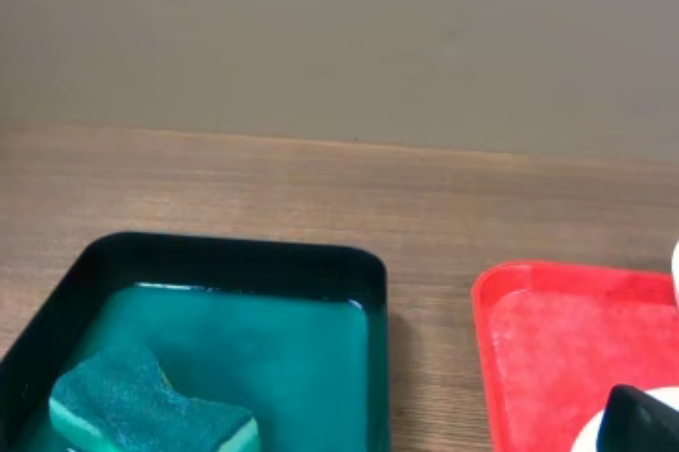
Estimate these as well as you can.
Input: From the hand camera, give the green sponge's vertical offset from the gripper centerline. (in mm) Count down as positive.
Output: 131
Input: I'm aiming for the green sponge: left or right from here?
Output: left
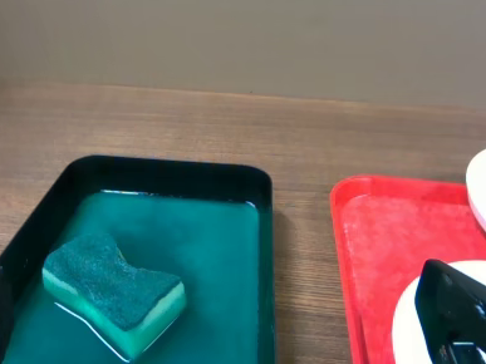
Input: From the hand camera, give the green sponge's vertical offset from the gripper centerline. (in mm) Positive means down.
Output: 131
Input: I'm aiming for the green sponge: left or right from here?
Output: left
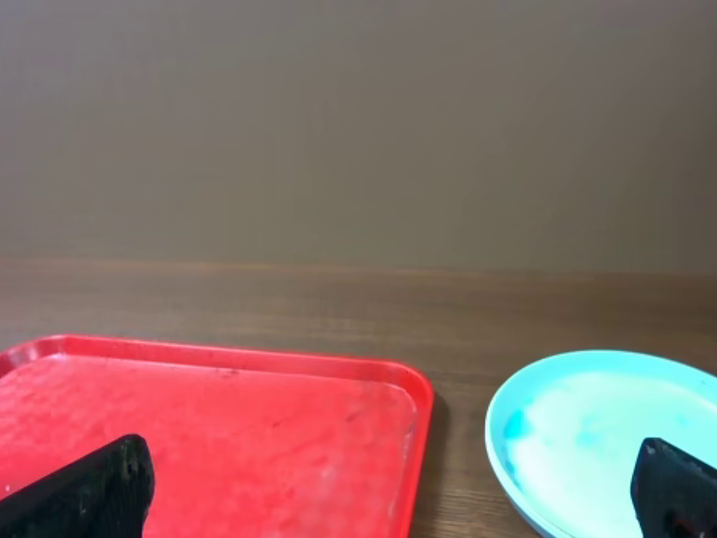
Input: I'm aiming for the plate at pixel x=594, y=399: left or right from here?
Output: right
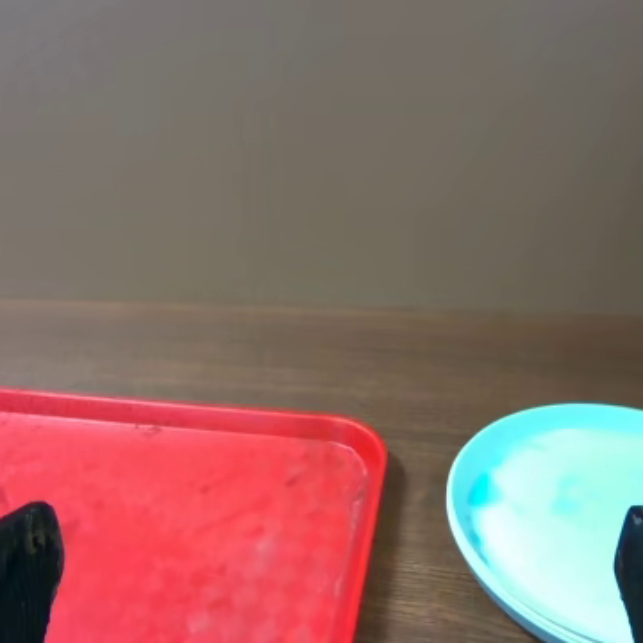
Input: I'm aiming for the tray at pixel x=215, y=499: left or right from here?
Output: left
